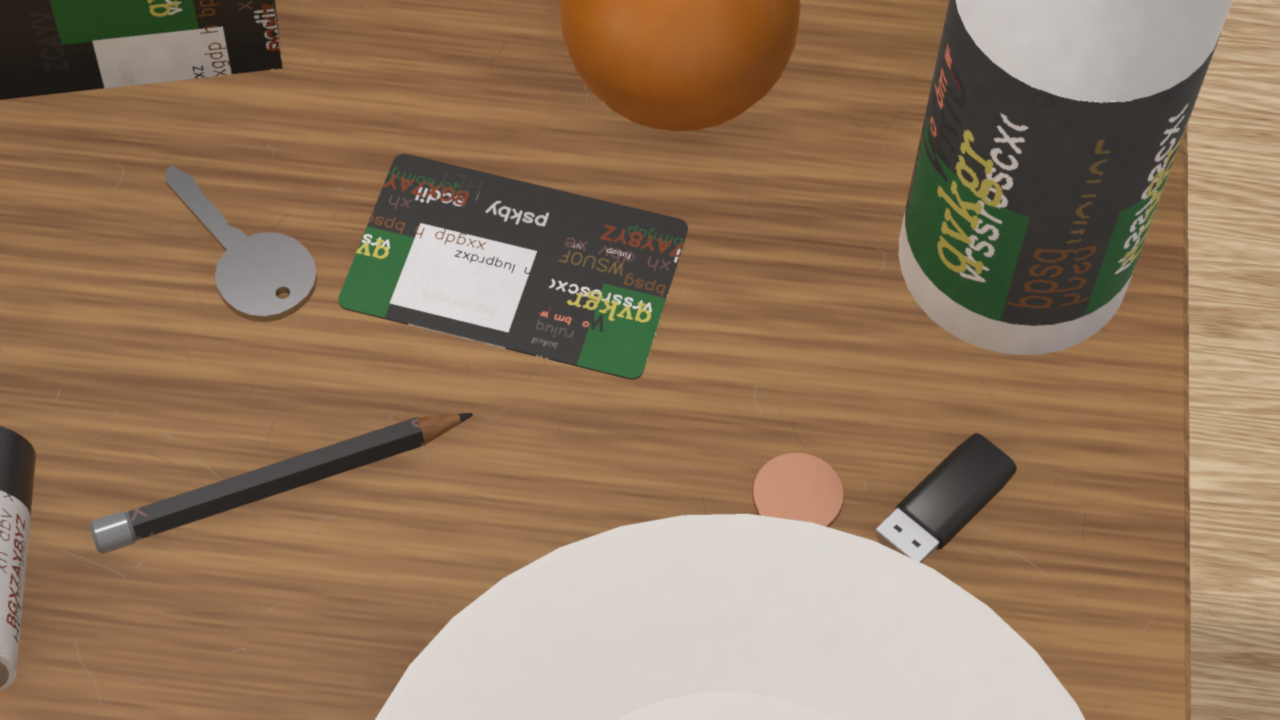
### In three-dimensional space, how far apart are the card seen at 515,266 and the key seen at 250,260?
7.2 cm

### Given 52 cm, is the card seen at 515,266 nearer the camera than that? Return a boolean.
false

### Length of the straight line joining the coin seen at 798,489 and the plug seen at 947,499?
3.9 cm

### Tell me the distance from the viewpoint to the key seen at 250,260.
66.3 cm

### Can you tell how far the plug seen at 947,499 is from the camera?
62.5 cm

